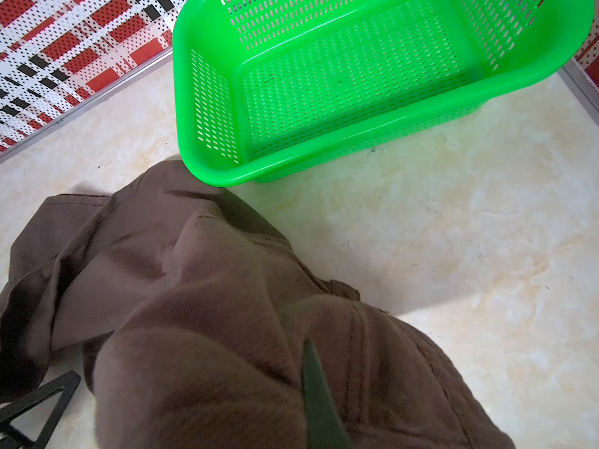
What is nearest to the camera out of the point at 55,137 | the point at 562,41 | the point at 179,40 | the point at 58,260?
the point at 562,41

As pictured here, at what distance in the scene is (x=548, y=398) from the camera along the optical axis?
0.763ft

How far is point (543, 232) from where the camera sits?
0.261 meters

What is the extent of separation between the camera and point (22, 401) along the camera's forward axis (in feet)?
0.819

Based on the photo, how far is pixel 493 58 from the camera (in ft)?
0.945

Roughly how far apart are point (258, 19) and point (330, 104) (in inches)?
6.33

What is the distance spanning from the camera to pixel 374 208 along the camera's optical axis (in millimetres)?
308

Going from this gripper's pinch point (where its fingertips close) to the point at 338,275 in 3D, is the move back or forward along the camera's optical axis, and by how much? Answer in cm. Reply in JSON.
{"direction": "forward", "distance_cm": 20.3}

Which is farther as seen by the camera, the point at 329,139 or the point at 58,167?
the point at 58,167

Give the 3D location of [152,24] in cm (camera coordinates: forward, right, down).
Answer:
(44.9, -27.2, -34.5)

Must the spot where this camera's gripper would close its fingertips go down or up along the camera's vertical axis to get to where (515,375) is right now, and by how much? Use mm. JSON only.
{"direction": "down", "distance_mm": 80}

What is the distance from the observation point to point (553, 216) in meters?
0.263

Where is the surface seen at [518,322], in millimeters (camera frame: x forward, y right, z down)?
(250, 208, 87)

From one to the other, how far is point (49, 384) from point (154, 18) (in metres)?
0.546

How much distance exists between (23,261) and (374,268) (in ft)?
1.870

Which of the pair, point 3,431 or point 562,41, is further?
point 3,431

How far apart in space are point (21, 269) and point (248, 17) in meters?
0.531

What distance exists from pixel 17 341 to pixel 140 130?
0.351 m

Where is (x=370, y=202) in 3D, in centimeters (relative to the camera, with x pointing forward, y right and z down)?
(31.1, 8.6, -2.5)

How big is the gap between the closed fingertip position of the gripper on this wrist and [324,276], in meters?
0.209

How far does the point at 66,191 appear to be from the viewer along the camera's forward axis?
0.454 metres

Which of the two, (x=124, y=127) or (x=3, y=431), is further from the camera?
(x=124, y=127)

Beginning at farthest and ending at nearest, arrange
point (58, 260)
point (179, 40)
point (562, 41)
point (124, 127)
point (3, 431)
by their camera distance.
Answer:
point (124, 127) → point (58, 260) → point (179, 40) → point (3, 431) → point (562, 41)

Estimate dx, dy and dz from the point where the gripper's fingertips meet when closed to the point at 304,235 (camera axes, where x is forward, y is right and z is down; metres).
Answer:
(0.225, 0.010, -0.037)

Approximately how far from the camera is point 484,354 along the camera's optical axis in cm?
25.0

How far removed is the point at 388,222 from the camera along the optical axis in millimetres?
300

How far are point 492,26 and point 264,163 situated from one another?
0.288 metres
